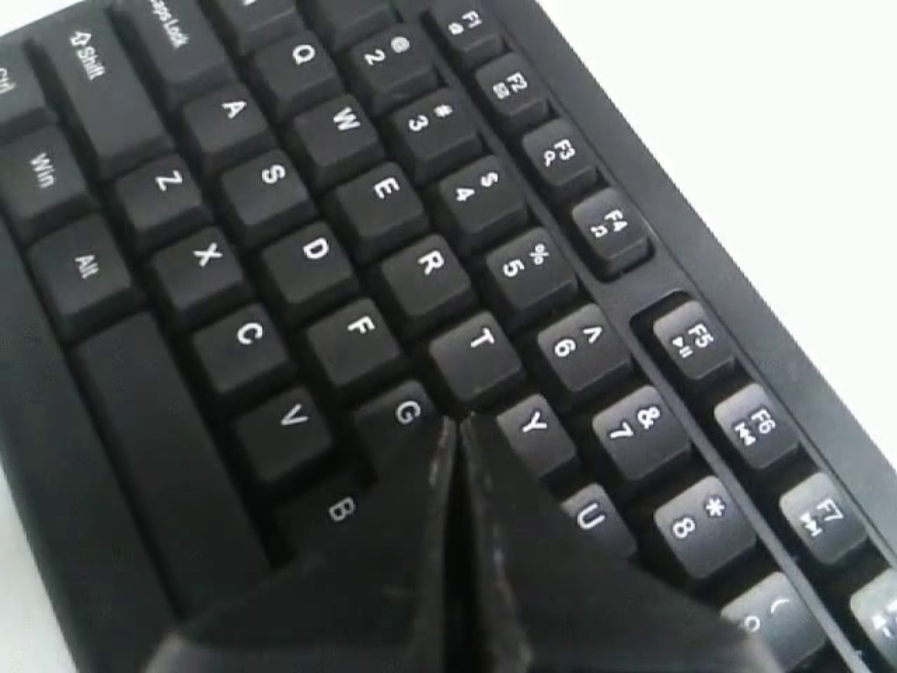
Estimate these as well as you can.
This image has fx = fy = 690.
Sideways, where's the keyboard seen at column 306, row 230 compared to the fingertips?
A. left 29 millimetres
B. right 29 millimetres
A
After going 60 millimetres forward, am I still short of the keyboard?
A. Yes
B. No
B
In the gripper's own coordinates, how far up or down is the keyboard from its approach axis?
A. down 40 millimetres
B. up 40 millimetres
B
